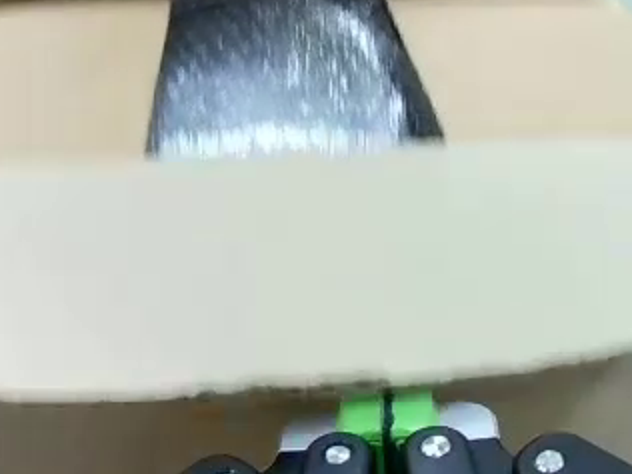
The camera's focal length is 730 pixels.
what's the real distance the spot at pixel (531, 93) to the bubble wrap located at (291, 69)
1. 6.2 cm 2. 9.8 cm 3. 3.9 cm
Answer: 2
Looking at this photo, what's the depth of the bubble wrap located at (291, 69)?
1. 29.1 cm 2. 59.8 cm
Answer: 1
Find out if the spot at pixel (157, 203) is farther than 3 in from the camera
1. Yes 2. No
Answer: 1
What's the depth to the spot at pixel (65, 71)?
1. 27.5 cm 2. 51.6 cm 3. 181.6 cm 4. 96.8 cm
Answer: 1
